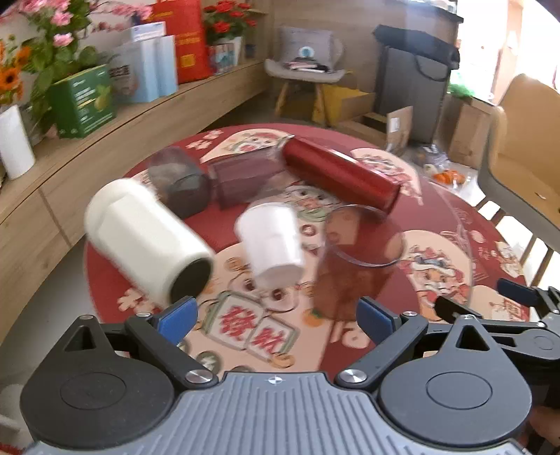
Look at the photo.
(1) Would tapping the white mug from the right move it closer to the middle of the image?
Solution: No.
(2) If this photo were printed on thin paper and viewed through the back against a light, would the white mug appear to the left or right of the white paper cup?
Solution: Right.
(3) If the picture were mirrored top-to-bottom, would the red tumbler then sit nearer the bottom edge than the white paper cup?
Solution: Yes.
